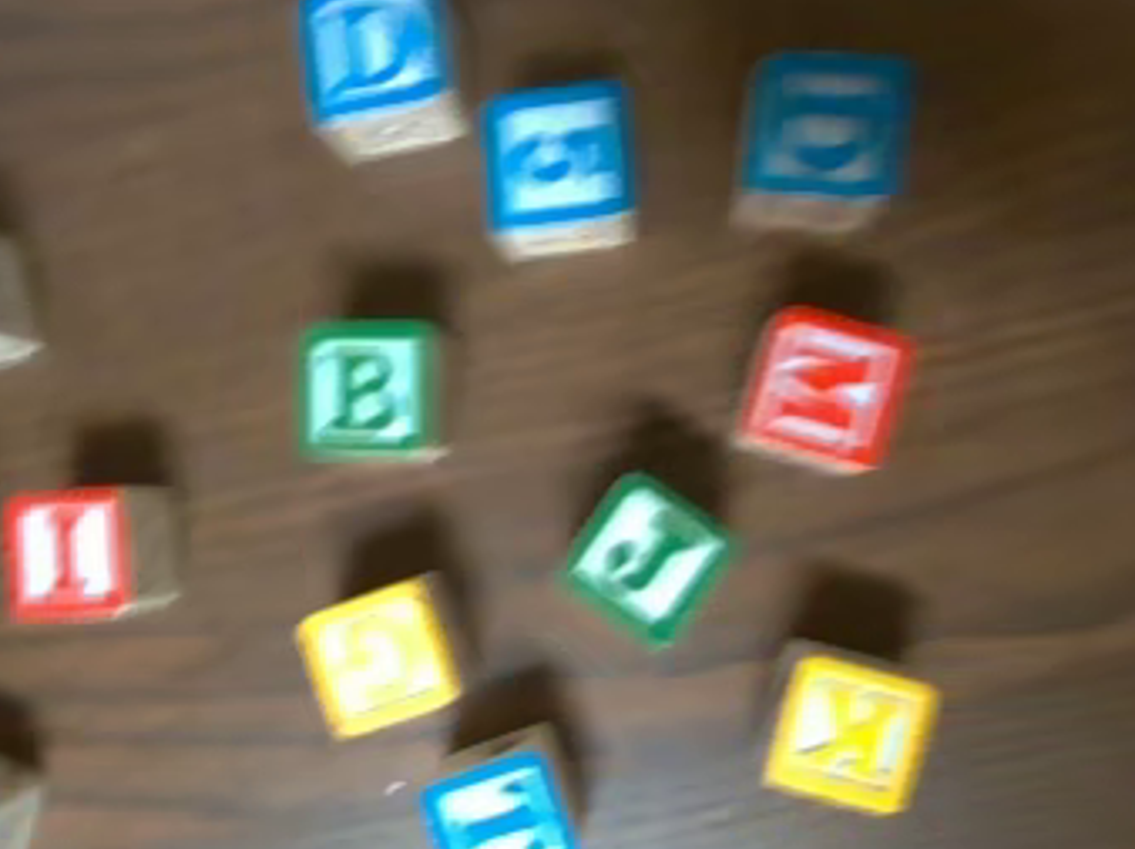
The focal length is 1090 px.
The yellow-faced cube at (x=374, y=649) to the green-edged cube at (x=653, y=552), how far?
~6.9 cm

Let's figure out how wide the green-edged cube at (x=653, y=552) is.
~3.1 cm

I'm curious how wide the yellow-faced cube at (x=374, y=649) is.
~3.3 cm

